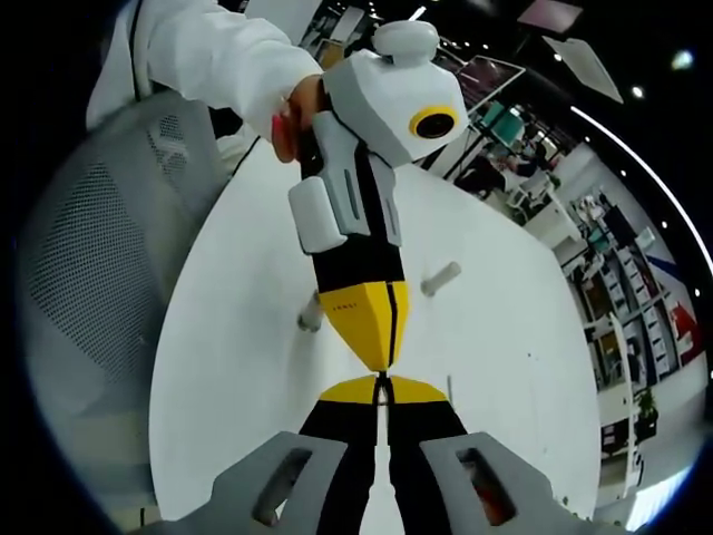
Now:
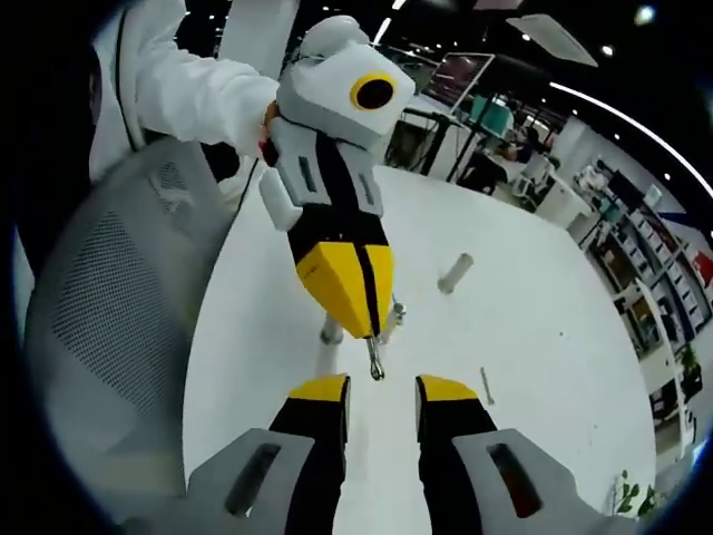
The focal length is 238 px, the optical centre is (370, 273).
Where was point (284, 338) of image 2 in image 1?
[263, 318]
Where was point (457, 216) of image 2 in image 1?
[451, 219]
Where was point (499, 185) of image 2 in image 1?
[495, 191]
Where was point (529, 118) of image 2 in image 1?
[540, 134]
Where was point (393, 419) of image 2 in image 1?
hidden
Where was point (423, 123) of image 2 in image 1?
hidden
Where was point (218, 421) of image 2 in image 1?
[189, 397]
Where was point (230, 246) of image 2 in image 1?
[219, 211]
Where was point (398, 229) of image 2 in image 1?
hidden
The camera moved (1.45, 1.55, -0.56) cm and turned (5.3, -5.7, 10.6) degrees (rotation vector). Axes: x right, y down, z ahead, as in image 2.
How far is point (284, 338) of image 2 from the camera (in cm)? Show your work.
Match in image 1: (263, 318)
Lens distortion: too large to triangulate
Depth ≈ 22.8 cm
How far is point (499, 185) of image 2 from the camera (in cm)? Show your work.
Match in image 1: (495, 191)
Lens distortion: too large to triangulate
Depth ≈ 212.5 cm
